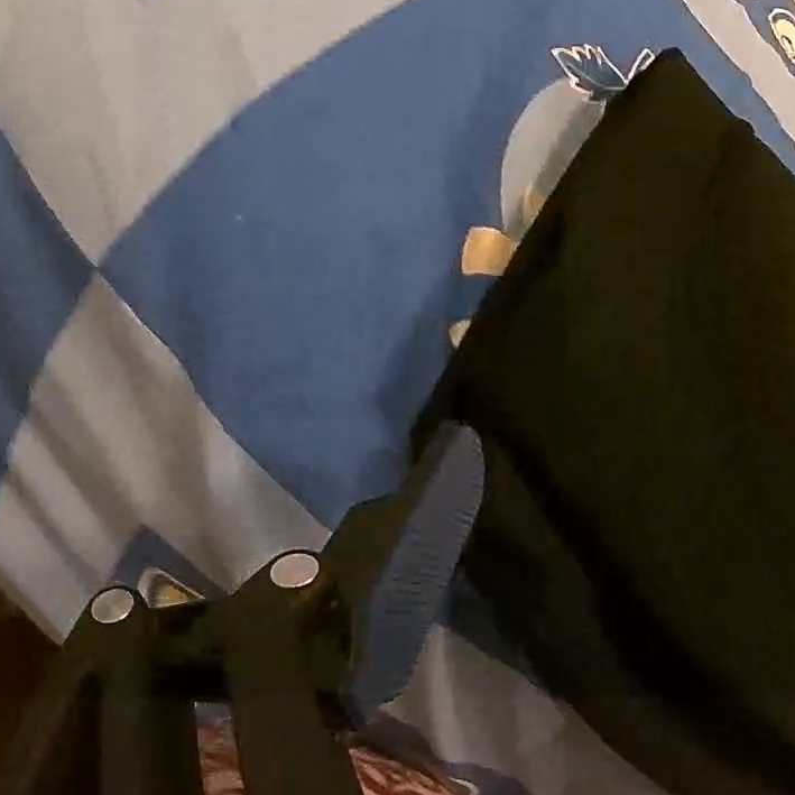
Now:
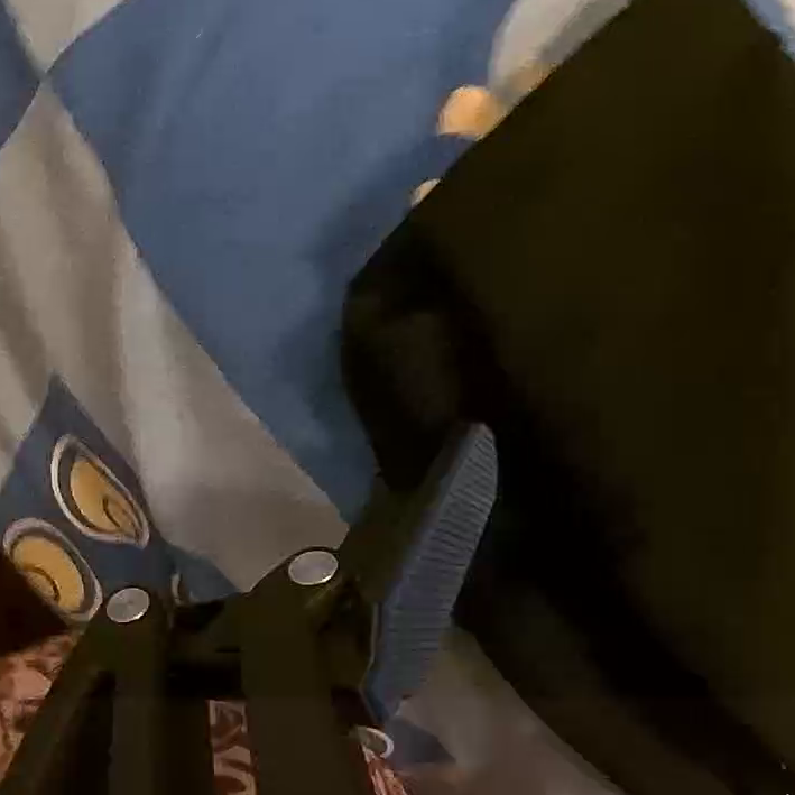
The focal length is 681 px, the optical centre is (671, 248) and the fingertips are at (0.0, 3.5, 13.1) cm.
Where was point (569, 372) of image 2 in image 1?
[602, 478]
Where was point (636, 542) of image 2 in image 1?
[673, 592]
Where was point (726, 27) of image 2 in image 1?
[700, 121]
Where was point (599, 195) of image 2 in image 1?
[608, 317]
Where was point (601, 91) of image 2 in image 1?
[597, 218]
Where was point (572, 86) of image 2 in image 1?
[574, 212]
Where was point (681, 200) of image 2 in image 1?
[675, 306]
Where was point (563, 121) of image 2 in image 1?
[570, 247]
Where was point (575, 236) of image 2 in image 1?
[593, 358]
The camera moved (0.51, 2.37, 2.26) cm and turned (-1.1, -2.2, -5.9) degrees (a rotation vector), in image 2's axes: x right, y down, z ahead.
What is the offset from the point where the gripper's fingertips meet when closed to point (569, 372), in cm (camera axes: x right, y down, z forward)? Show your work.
In image 1: (602, 478)
Lens distortion: too large to triangulate
Depth ≈ 13.6 cm
Right of the camera = (x - centre x) * depth / focal length = (569 - 671) * 13.6 / 681 = -2.0 cm
Down from the camera = (y - centre y) * depth / focal length = (372 - 248) * 13.6 / 681 = 2.5 cm
From the fingertips = (right, down, depth) - fingertips = (-2.0, 2.5, 13.6) - (0.0, 3.5, 13.1) = (-2.0, -1.0, 0.5) cm
Would the fingertips close on that exact spot? maybe
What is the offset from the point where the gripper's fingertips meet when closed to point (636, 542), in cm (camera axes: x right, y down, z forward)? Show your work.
In image 1: (673, 592)
Lens distortion: too large to triangulate
Depth ≈ 13.7 cm
Right of the camera ≈ -0.8 cm
Down from the camera ≈ 6.3 cm
From the fingertips = (right, down, depth) - fingertips = (-0.8, 6.3, 13.7) - (0.0, 3.5, 13.1) = (-0.8, 2.8, 0.6) cm
Would the fingertips close on that exact spot? no
